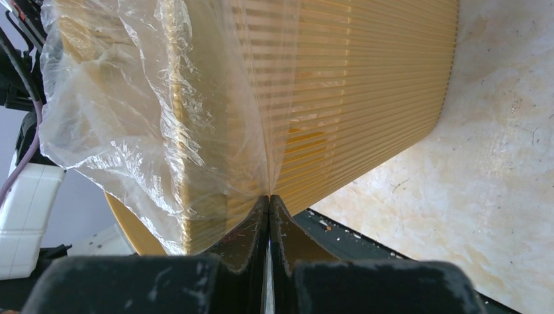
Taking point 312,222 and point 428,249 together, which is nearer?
point 428,249

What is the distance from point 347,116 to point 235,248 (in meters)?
0.129

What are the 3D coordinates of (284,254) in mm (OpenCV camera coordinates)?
(2, 25, 75)

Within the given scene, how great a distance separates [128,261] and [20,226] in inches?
19.77

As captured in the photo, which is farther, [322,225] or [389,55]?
[322,225]

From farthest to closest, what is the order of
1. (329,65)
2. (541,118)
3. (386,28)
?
(541,118) > (386,28) > (329,65)

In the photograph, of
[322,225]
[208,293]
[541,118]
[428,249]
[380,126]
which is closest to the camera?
[208,293]

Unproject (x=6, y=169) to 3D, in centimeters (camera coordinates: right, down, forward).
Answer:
(-59.3, 2.8, 62.1)

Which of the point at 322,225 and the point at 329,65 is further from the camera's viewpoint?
the point at 322,225

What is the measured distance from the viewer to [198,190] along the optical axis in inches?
4.82

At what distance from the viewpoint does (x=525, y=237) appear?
0.908 feet

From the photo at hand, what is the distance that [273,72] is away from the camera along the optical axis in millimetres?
130

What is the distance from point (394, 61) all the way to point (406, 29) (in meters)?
0.028

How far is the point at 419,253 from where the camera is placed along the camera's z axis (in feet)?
1.200

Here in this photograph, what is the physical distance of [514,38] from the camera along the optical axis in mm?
252

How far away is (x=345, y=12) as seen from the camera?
15.6 centimetres

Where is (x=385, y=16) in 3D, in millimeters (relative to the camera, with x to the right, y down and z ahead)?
(71, -92, 186)

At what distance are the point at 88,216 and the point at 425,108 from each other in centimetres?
82.7

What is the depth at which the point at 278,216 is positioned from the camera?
108mm

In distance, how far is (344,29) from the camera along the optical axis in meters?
0.159

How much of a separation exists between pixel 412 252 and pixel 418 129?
180 mm

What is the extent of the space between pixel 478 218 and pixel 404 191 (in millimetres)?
83

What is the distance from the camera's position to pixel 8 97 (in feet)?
1.128
